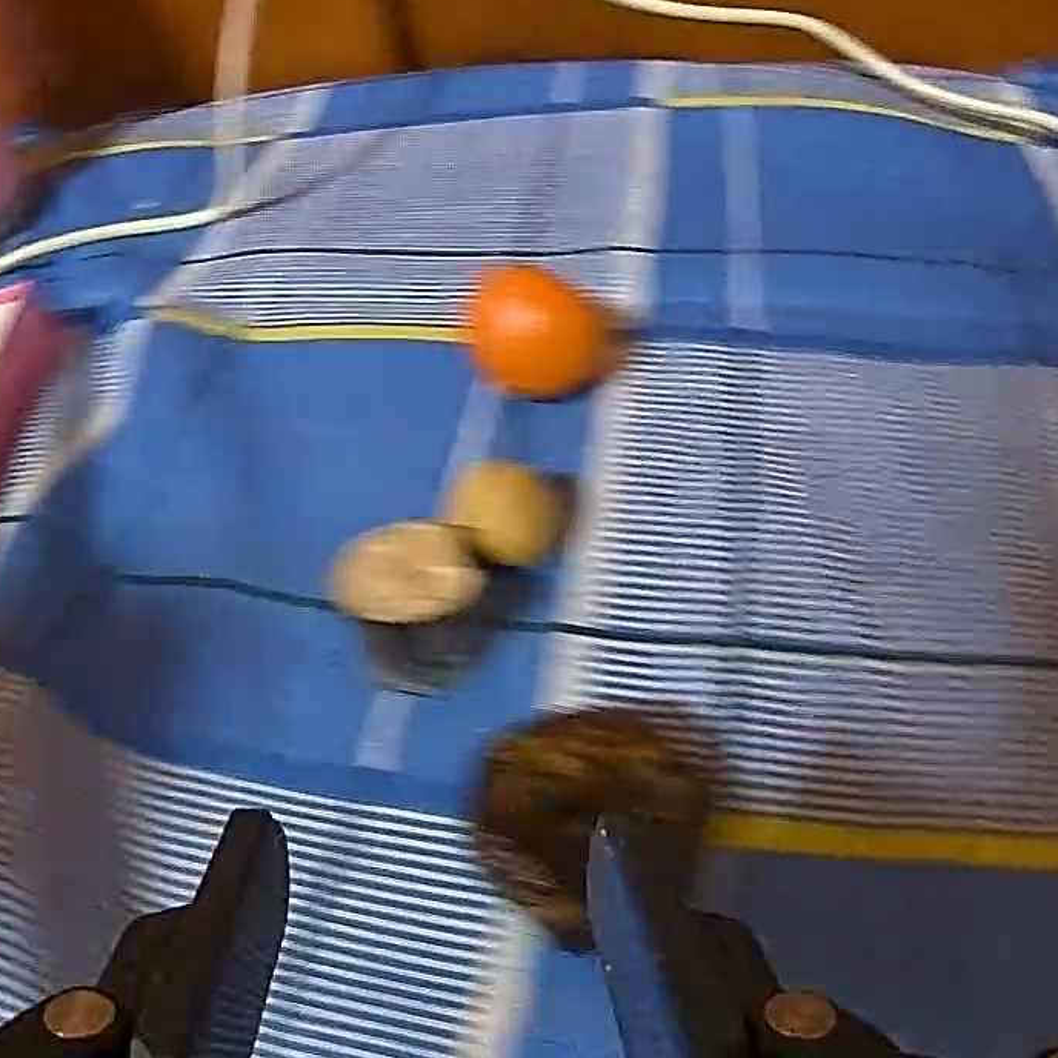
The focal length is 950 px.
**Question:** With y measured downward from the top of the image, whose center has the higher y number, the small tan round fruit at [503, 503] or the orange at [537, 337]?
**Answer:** The small tan round fruit

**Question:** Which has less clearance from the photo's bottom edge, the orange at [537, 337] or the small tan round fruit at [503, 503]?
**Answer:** The small tan round fruit

